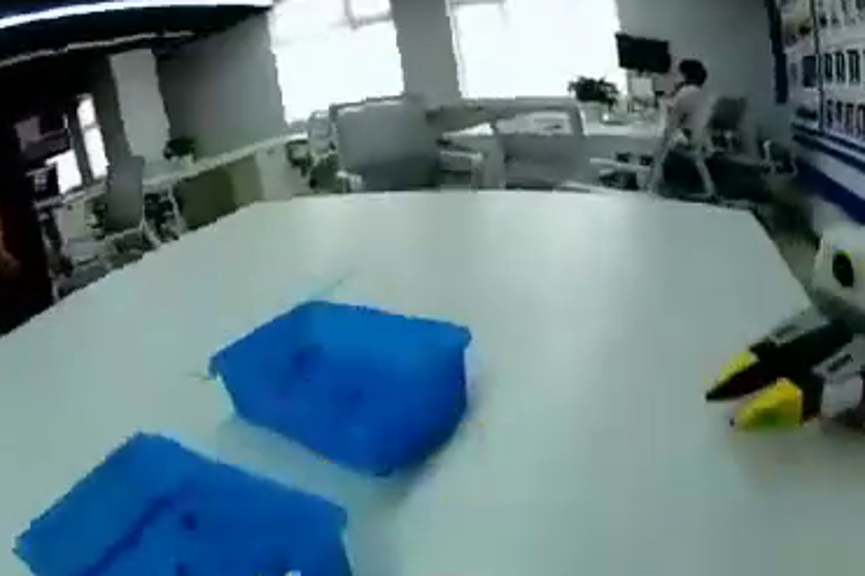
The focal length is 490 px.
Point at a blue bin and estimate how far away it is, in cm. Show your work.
Pixel: (357, 383)
Edge pixels: (213, 360), (465, 409)
Apparent span = sqrt((465 - 213)^2 + (409 - 360)^2) = 257 px
Actual span ≈ 19.2 cm
Depth = focal length * actual span / apparent span = 490 * 19.2 / 257 = 36.6 cm
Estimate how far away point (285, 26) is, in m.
4.409
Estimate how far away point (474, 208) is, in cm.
84.8
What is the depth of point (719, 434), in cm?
26.6
